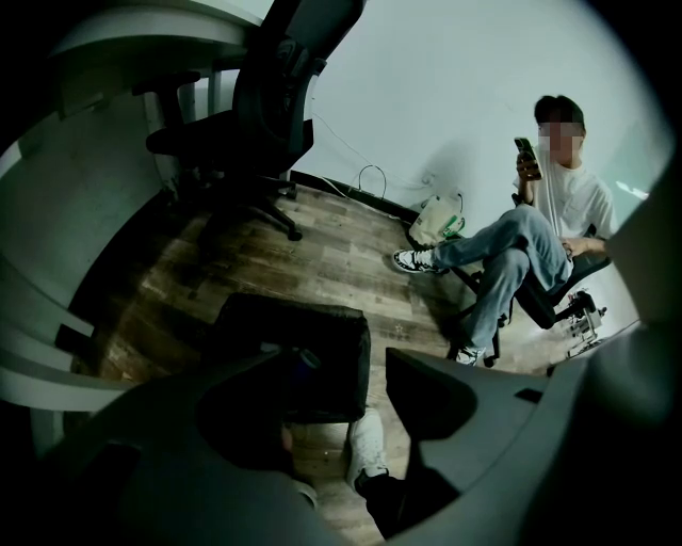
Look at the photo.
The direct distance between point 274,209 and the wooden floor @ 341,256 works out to 38.2 cm.
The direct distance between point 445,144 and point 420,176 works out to 26.0 cm.
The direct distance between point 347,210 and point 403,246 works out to 43.4 cm.
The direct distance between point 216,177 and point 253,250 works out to 72.6 cm.
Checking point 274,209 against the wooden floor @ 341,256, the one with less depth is point 274,209.
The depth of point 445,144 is 70.8 cm.
